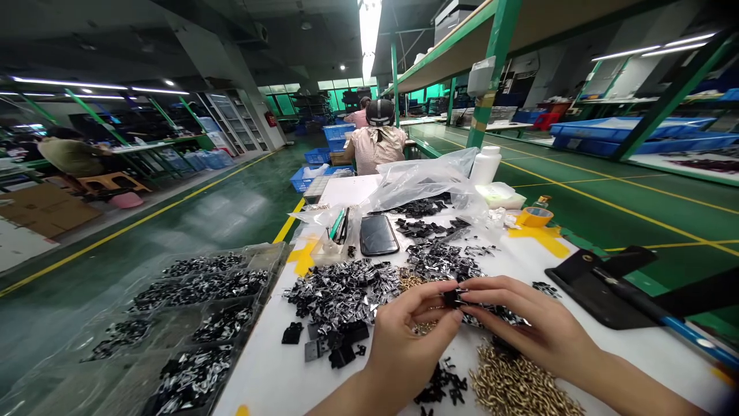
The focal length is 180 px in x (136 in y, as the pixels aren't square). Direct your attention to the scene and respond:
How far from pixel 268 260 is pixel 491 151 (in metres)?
0.813

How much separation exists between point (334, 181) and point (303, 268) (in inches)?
21.74

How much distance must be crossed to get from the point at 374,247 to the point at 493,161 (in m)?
0.478

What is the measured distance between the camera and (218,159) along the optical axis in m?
3.706

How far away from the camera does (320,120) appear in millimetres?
6735

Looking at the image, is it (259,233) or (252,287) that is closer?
(252,287)

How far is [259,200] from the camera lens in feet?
7.768

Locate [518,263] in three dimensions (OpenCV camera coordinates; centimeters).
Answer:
(26.5, 13.9, 34.3)

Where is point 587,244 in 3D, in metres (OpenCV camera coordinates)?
(0.453, 0.104, 0.394)

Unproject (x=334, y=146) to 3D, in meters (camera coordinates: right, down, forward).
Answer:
(-0.691, -1.330, 2.986)

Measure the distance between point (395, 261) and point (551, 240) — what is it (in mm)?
338

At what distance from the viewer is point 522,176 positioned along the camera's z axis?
76.2cm

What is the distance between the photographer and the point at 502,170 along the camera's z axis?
851 mm

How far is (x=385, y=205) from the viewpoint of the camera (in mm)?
424

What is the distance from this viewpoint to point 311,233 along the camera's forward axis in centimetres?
48.1

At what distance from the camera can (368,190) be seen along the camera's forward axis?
739 millimetres

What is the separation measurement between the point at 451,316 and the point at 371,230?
0.366 metres

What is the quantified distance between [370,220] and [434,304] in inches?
14.14

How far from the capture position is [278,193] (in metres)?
2.386
